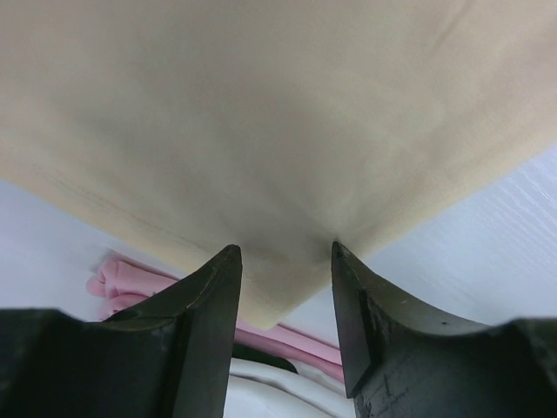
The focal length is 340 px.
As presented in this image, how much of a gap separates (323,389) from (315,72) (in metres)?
0.18

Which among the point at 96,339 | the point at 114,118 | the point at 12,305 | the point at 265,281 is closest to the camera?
the point at 96,339

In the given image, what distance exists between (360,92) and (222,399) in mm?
106

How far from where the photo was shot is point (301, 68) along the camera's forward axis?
10.2 cm

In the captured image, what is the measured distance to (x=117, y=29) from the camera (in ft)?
0.33

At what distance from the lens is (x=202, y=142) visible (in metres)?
0.12

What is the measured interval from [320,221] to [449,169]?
0.05m

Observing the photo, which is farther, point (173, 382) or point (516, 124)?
point (516, 124)

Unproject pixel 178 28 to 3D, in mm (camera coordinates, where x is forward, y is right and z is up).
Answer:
(99, -31, 53)

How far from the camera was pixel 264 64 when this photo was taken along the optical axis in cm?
10.3

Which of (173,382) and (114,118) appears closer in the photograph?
(173,382)

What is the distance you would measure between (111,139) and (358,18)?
9.9 cm

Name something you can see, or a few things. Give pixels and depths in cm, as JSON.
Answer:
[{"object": "white bench", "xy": [487, 235], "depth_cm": 13.3}, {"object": "yellow t-shirt", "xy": [278, 113], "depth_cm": 11.2}]

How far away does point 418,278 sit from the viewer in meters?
0.16

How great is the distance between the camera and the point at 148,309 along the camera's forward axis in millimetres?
79

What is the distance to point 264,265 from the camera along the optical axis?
16.3cm

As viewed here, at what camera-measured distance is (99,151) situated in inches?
5.35

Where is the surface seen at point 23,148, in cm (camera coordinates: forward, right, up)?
(14.1, -10.9, 2.6)
